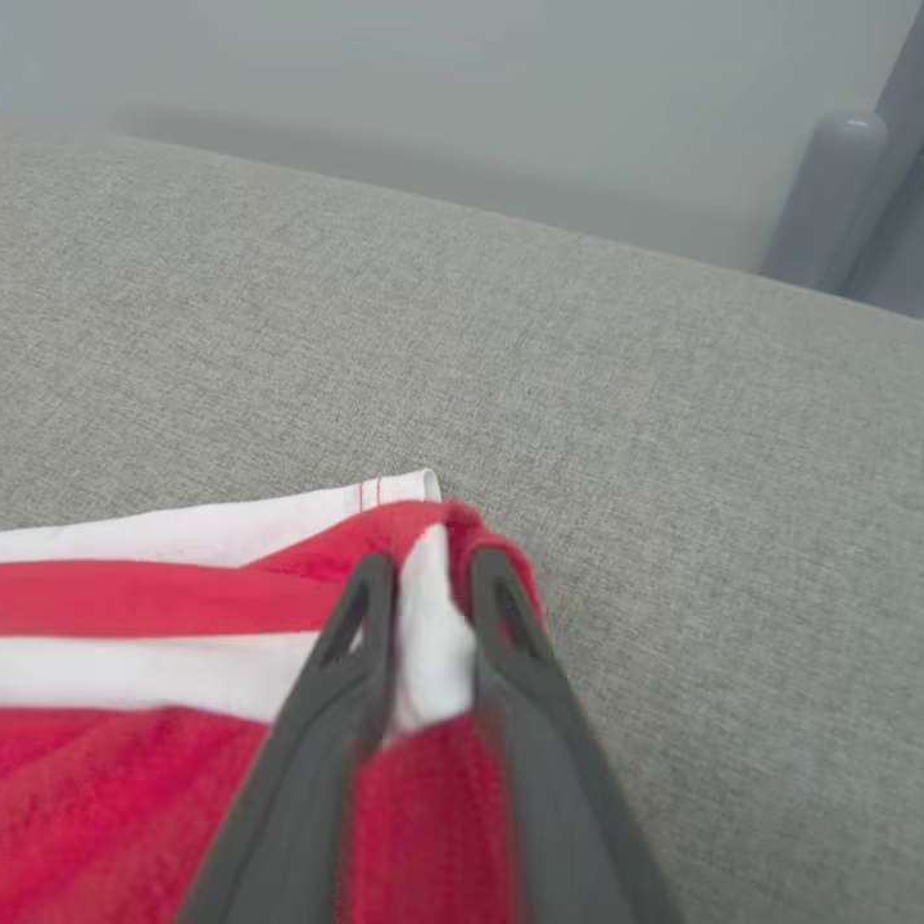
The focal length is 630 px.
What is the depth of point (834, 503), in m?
0.162
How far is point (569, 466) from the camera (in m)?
0.183
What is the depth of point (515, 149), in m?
0.459
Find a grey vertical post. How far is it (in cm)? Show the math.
Location: (848, 136)
Edges: (793, 184), (856, 209)
Size in the image = sqrt((856 - 793)**2 + (209 - 184)**2) = 68 px
Actual size ~ 4.1 cm
Depth = focal length * actual size / size in the image = 630 * 4.1 / 68 = 38.0 cm
